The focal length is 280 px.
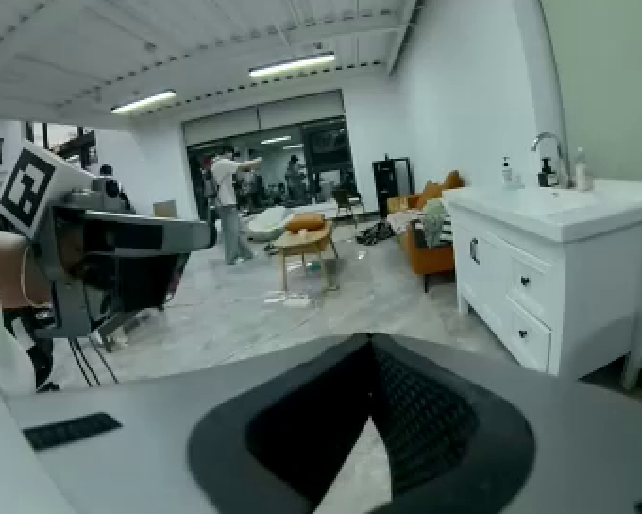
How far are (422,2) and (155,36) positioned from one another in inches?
121.94

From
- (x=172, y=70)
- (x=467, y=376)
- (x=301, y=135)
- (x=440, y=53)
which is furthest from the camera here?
(x=301, y=135)

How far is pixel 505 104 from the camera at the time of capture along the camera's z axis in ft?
4.305

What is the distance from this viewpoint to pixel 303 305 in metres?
2.366

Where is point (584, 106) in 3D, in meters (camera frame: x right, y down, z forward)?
(1.242, -0.669, 0.863)

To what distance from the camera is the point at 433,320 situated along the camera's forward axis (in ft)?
5.597

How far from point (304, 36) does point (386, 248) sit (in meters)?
2.867

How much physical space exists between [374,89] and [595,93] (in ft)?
12.465

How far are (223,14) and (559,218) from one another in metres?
3.549

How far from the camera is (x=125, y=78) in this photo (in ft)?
11.100

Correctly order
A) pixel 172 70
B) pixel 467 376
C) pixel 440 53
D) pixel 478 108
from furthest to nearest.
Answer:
pixel 172 70 > pixel 440 53 > pixel 478 108 > pixel 467 376

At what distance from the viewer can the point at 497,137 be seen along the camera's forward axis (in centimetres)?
151.4

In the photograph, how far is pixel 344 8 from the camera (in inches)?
99.86

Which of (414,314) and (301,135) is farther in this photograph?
(301,135)

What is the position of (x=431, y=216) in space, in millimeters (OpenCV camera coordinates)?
(782, -274, 1907)

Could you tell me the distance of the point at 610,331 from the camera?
654mm

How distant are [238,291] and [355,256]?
52.36 inches

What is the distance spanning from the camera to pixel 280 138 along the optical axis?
4.479 meters

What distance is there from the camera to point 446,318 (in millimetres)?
1676

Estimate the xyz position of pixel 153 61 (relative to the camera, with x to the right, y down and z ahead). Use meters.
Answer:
(-2.430, -2.506, 3.153)

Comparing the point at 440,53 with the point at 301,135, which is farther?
the point at 301,135

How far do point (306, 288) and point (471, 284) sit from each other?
5.232 ft
